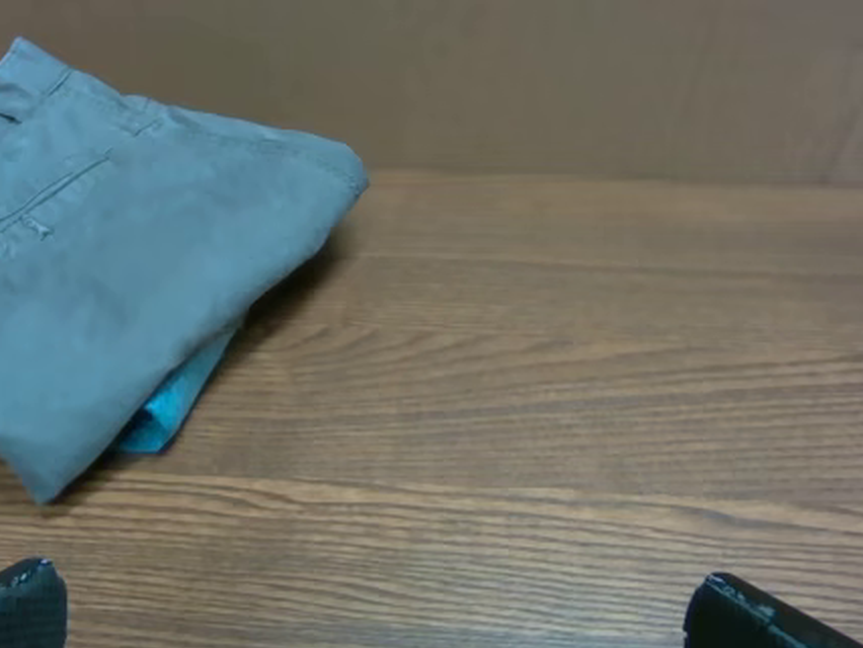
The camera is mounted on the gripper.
Q: how far are the fingertips from the grey fabric at (x=47, y=229)? A rough figure will do. Spell it out.
=> thirty-two centimetres
